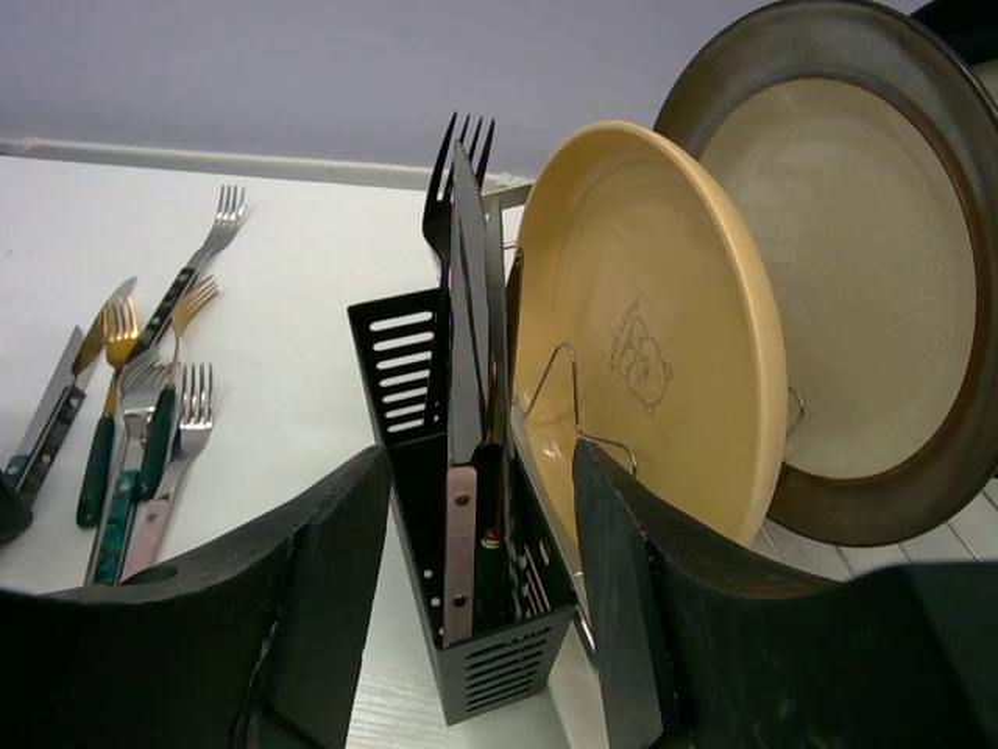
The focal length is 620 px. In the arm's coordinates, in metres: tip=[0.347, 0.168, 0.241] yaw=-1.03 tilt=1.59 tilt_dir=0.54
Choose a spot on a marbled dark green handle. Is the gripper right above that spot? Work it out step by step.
Marbled dark green handle: at (119, 514)
Going straight down, the gripper lands at: (519, 692)
Gap right in the picture ≈ -0.242 m
Gap up in the picture ≈ 0.100 m
Picture right, in the arm's axes = (cos(yaw), sin(yaw)) = (cos(-1.03), sin(-1.03)) = (0.515, -0.857)
Picture up, in the arm's axes = (-sin(yaw), cos(yaw)) = (0.857, 0.515)
Move = gap right × picture right + gap up × picture up = -0.242 × (0.515, -0.857) + 0.100 × (0.857, 0.515) = (-0.039, 0.259) m
Target = tip + move = (0.347, 0.168) + (-0.039, 0.259) = (0.308, 0.427) m
Length of the move = √((-0.039)² + 0.259²) = 0.262 m
Lined up (within 0.02 m)? 0.262 ≥ 0.02, so no
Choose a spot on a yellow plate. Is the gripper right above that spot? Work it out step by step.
Yellow plate: at (646, 273)
Going straight down, the gripper lands at: (519, 692)
Gap right in the picture ≈ 0.065 m
Gap up in the picture ≈ 0.123 m
Picture right, in the arm's axes = (cos(yaw), sin(yaw)) = (cos(-1.03), sin(-1.03)) = (0.515, -0.857)
Picture up, in the arm's axes = (-sin(yaw), cos(yaw)) = (0.857, 0.515)
Move = gap right × picture right + gap up × picture up = 0.065 × (0.515, -0.857) + 0.123 × (0.857, 0.515) = (0.139, 0.008) m
Target = tip + move = (0.347, 0.168) + (0.139, 0.008) = (0.486, 0.176) m
Length of the move = √(0.139² + 0.008²) = 0.139 m
Lined up (within 0.02 m)? 0.139 ≥ 0.02, so no
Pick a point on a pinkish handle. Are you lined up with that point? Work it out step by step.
Pinkish handle: at (150, 514)
Going straight down, the gripper lands at: (519, 692)
Gap right in the picture ≈ -0.227 m
Gap up in the picture ≈ 0.102 m
Picture right, in the arm's axes = (cos(yaw), sin(yaw)) = (cos(-1.03), sin(-1.03)) = (0.515, -0.857)
Picture up, in the arm's axes = (-sin(yaw), cos(yaw)) = (0.857, 0.515)
Move = gap right × picture right + gap up × picture up = -0.227 × (0.515, -0.857) + 0.102 × (0.857, 0.515) = (-0.029, 0.247) m
Target = tip + move = (0.347, 0.168) + (-0.029, 0.247) = (0.318, 0.415) m
Length of the move = √((-0.029)² + 0.247²) = 0.249 m
Lined up (within 0.02 m)? 0.249 ≥ 0.02, so no
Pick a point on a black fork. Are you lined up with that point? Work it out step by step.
Black fork: at (438, 206)
Going straight down, the gripper lands at: (519, 692)
Gap right in the picture ≈ -0.024 m
Gap up in the picture ≈ 0.151 m
Picture right, in the arm's axes = (cos(yaw), sin(yaw)) = (cos(-1.03), sin(-1.03)) = (0.515, -0.857)
Picture up, in the arm's axes = (-sin(yaw), cos(yaw)) = (0.857, 0.515)
Move = gap right × picture right + gap up × picture up = -0.024 × (0.515, -0.857) + 0.151 × (0.857, 0.515) = (0.117, 0.098) m
Target = tip + move = (0.347, 0.168) + (0.117, 0.098) = (0.464, 0.266) m
Length of the move = √(0.117² + 0.098²) = 0.153 m
Lined up (within 0.02 m)? 0.153 ≥ 0.02, so no
